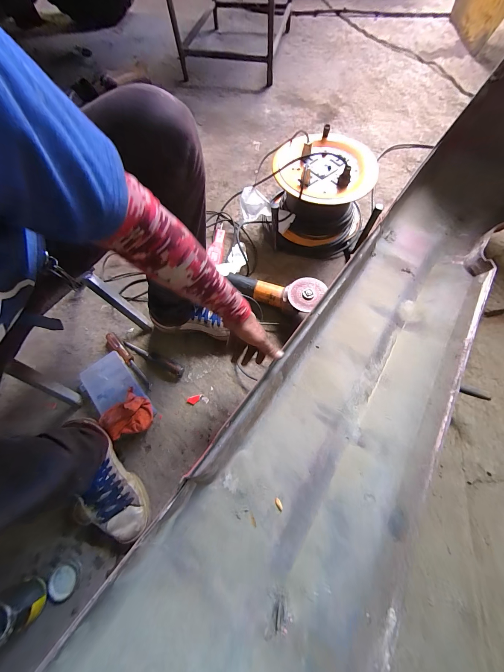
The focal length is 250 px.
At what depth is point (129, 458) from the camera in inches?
22.72

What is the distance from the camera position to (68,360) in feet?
2.212

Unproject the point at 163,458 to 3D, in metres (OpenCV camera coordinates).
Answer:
(-0.207, 0.289, 0.580)

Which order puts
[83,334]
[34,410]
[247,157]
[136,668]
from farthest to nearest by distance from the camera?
[247,157] > [83,334] > [34,410] > [136,668]

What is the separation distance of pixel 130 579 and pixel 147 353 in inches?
17.94

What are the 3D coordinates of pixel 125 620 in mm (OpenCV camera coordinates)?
(-169, 381, 331)

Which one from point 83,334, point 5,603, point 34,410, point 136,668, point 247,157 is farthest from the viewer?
point 247,157

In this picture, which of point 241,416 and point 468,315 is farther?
point 468,315

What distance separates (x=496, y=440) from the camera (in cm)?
59.6

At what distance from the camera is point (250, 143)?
40.98 inches

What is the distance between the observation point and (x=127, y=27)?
154.9 centimetres

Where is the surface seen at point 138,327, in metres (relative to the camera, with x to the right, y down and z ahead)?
(-0.330, -0.024, 0.717)

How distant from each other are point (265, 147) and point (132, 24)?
58.36 inches

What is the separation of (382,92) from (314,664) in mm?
1854

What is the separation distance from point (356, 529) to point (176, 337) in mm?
578

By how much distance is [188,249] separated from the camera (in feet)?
1.095

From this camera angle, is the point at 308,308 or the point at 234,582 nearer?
the point at 234,582

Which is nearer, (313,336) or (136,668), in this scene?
(136,668)

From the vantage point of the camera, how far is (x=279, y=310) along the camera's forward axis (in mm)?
683

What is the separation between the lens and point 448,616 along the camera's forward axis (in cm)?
47.0

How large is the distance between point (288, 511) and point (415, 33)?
2.396m

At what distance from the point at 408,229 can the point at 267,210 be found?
1.600 ft

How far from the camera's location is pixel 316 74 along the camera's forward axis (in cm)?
122.1
